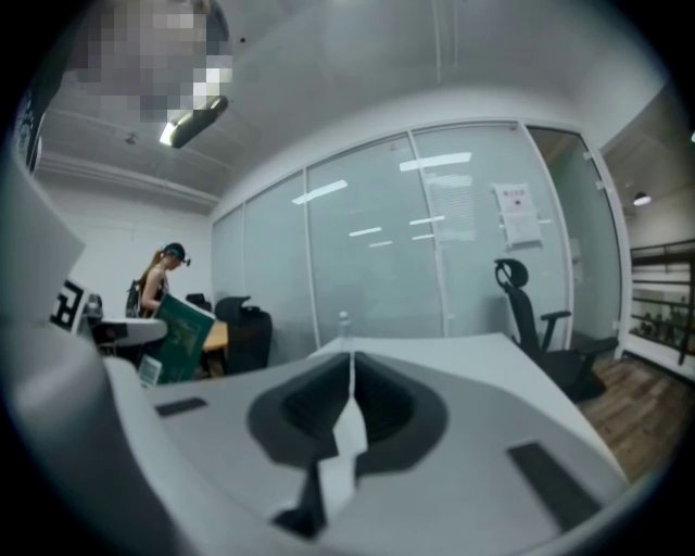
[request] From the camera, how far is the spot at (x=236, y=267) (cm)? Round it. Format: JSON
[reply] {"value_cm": 202}
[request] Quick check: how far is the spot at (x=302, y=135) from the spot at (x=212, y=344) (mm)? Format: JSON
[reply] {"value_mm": 2406}
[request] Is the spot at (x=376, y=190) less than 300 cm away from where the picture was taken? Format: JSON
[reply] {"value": true}
